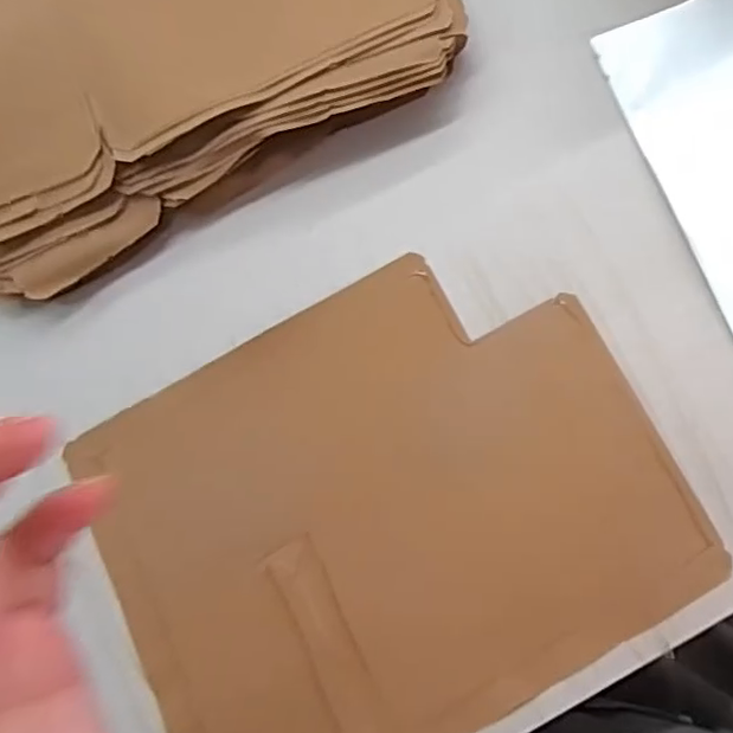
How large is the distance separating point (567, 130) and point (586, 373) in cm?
12.2

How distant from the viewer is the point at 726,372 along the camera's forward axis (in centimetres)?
29.4

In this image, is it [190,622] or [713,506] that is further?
[190,622]

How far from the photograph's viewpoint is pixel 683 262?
301mm

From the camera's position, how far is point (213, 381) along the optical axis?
33.7cm

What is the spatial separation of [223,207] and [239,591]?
17.8cm

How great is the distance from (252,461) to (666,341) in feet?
0.65

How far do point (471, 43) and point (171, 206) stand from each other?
171 millimetres

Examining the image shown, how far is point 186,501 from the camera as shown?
1.096 ft

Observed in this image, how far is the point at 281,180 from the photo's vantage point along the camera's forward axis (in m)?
0.34

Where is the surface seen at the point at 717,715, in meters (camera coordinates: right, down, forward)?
(0.189, 0.185, 0.365)

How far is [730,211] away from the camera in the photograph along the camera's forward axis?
0.973ft

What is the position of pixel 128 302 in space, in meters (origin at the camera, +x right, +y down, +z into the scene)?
(-0.119, -0.036, 0.373)

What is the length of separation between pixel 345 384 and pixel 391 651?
0.12m

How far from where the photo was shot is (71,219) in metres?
0.34

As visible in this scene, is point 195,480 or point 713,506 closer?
point 713,506

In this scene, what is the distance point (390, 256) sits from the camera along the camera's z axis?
0.33 meters

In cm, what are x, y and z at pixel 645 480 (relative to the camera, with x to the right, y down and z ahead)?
(12.7, 5.1, 30.1)

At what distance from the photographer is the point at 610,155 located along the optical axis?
31.1 centimetres

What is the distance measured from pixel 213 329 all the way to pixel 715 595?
28.3 centimetres
